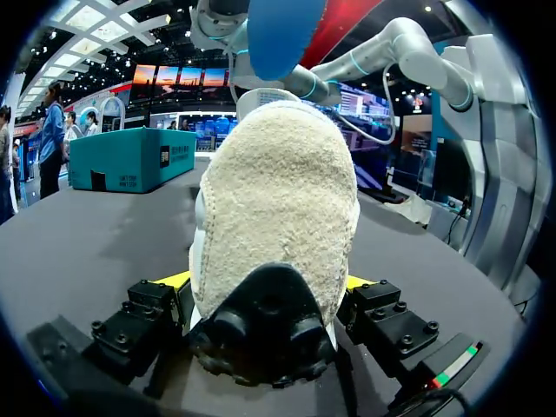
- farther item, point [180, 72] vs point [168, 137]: point [180, 72]
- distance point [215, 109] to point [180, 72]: 195.2 cm
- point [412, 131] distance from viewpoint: 377.4 cm
